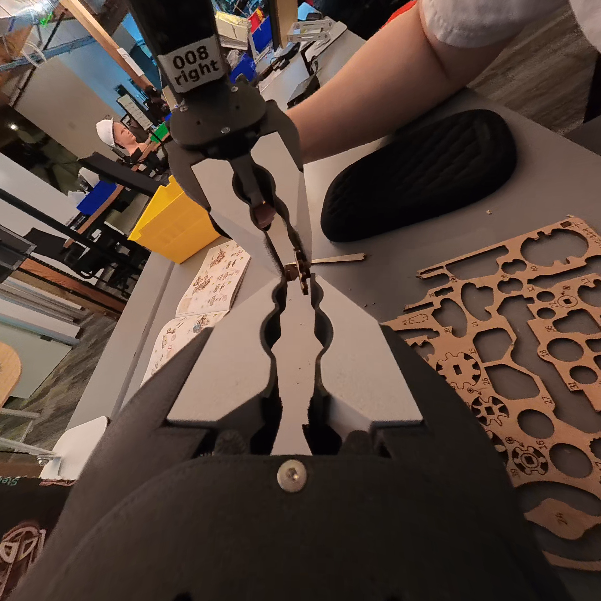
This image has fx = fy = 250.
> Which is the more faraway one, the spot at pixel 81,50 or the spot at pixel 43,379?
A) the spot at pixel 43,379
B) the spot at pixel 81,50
B)
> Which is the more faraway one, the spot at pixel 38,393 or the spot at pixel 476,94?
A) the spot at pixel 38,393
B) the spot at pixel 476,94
A)
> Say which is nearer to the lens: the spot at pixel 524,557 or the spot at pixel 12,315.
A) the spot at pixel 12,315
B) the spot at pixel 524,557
B)
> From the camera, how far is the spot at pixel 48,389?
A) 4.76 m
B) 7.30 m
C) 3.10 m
C)
